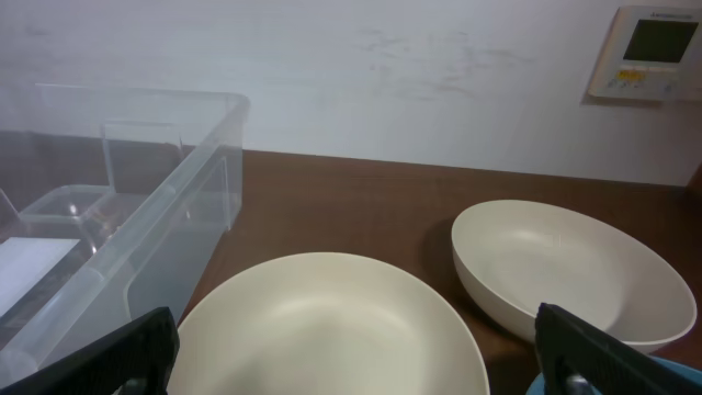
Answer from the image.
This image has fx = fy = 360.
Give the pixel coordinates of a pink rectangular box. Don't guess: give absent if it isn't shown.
absent
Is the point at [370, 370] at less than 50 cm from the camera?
Yes.
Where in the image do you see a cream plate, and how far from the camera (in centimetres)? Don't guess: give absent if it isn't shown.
[329, 329], 30.5 cm
